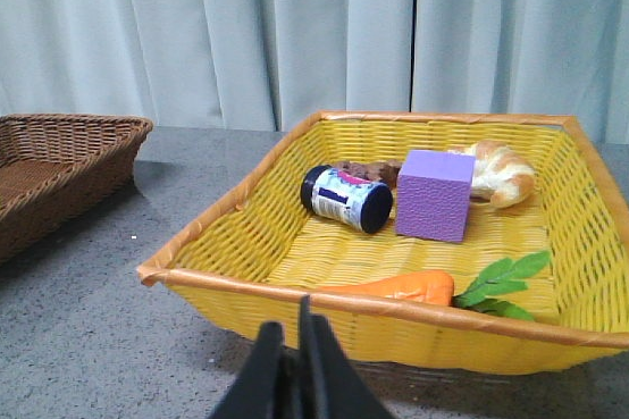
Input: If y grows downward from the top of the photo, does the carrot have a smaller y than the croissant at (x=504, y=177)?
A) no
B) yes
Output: A
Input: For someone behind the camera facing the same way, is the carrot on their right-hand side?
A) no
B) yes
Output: B
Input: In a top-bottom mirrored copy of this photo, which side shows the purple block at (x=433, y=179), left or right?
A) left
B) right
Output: B
